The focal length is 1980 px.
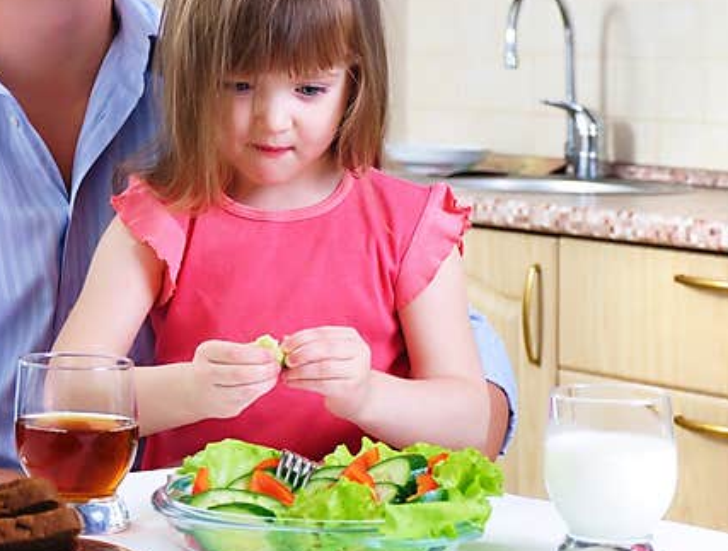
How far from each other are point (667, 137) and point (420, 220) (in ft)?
6.83

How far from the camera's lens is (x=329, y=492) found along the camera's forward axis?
1.19m

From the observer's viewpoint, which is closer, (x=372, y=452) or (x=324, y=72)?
(x=372, y=452)

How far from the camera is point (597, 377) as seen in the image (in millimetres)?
3139

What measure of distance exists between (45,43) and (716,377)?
142 cm

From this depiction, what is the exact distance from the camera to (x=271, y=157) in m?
1.70

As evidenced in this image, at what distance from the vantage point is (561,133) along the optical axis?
4003mm

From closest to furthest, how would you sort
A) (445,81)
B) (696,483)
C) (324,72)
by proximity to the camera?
(324,72)
(696,483)
(445,81)

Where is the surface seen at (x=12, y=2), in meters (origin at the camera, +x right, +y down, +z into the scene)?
(-0.32, -0.25, 1.80)

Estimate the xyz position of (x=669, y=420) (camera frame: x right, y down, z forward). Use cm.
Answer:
(19, 9, 121)

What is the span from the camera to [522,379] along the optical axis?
322 cm

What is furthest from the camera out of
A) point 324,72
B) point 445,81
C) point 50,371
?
point 445,81

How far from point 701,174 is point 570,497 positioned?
101 inches

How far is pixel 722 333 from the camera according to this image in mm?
2918

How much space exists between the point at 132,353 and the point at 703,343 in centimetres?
135

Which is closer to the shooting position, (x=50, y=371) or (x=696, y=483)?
(x=50, y=371)

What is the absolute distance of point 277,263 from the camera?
1.76 m

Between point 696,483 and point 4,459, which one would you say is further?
point 696,483

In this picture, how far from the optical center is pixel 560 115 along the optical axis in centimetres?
401

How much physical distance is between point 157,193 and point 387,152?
2.16m

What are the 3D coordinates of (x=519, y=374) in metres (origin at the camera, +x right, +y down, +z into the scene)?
(0.25, 0.16, 3.24)

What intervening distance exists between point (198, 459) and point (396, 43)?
3.13 metres

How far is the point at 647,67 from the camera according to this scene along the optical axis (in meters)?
3.81
